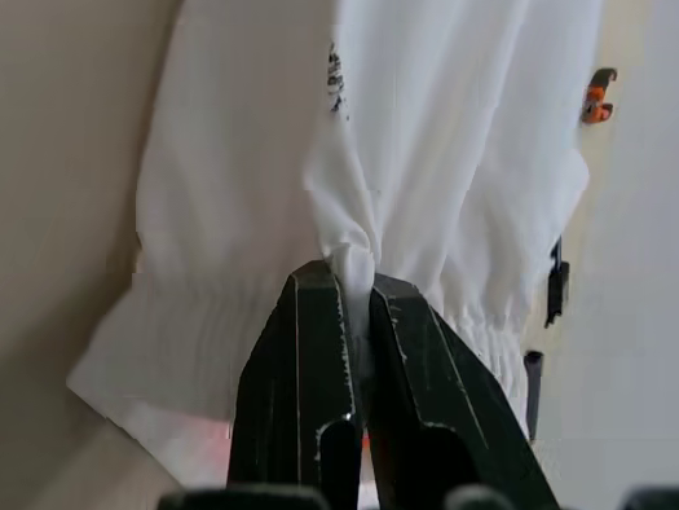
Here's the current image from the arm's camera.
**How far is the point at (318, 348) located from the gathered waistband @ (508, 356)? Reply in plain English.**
In the real scene, the point at (318, 348) and the gathered waistband @ (508, 356) are separated by 8.7 centimetres, point to point.

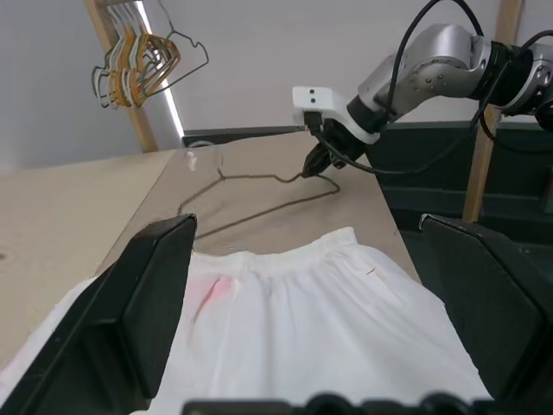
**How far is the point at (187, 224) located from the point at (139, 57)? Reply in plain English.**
In the real scene, the point at (187, 224) and the point at (139, 57) are separated by 66.1 centimetres, point to point.

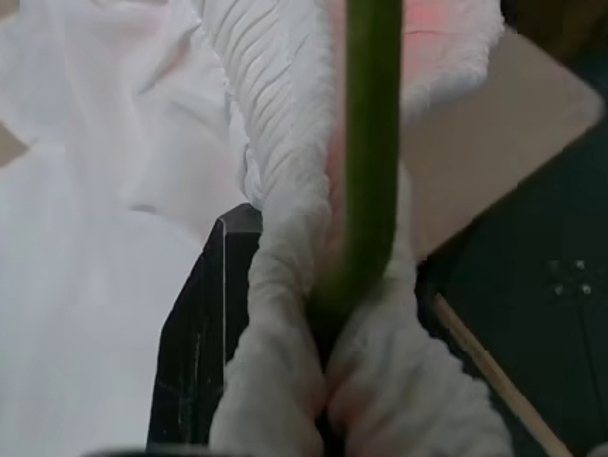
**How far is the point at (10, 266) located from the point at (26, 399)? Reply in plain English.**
In the real scene, the point at (10, 266) and the point at (26, 399) are separated by 7.0 centimetres, point to point.

